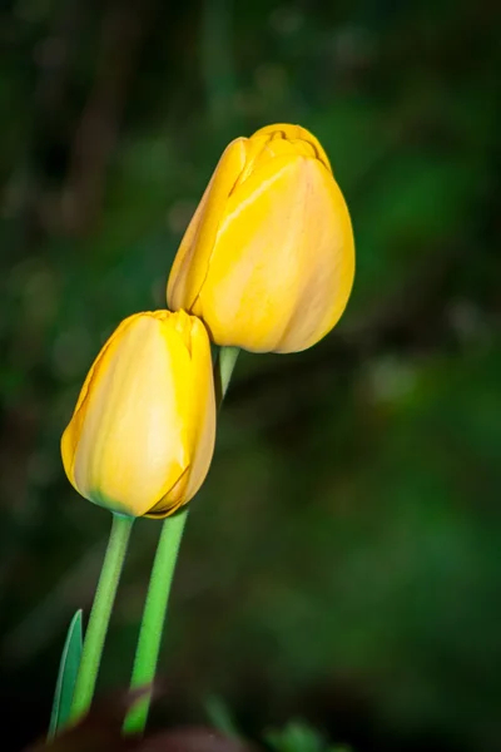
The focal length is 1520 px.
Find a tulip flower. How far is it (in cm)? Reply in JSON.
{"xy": [267, 245], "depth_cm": 41.8}
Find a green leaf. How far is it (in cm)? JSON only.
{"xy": [67, 676], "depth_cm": 42.6}
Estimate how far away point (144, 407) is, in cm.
40.0
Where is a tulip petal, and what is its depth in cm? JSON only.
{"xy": [134, 423], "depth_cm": 40.1}
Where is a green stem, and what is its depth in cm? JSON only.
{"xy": [165, 580], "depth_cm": 41.3}
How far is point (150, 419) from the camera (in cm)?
39.9
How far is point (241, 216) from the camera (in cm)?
41.5
